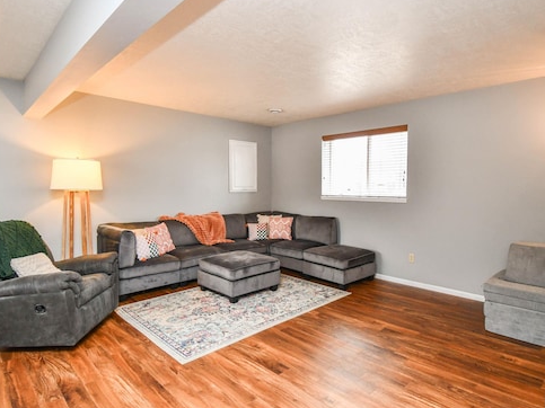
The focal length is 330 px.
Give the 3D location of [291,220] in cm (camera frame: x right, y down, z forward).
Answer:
(33, 26, 543)

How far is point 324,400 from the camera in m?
2.04

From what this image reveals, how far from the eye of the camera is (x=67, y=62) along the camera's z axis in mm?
2232

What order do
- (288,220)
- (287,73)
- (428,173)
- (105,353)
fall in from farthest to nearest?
1. (288,220)
2. (428,173)
3. (287,73)
4. (105,353)

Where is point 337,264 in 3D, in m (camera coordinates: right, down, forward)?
(0.84, 0.76, 4.14)

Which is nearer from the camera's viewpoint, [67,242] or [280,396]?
[280,396]

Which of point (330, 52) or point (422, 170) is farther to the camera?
point (422, 170)

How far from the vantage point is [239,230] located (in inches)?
211

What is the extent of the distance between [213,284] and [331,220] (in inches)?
82.4

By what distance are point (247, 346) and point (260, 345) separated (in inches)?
4.0

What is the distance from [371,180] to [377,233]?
777 millimetres

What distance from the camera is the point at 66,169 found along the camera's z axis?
3.69m

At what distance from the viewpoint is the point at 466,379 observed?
220cm

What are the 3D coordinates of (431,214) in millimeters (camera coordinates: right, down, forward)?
(2023, 132, 4029)

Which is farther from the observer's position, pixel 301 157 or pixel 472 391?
pixel 301 157

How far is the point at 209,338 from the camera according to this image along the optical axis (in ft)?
9.34

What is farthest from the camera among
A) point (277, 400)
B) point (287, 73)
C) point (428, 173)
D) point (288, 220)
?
point (288, 220)

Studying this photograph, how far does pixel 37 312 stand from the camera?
2638mm

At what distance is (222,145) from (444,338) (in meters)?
4.21

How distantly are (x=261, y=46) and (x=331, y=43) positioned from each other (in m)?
0.56

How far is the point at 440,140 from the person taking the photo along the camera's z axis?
3.91m

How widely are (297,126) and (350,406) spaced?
458cm

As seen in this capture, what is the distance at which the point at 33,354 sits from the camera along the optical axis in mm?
2675
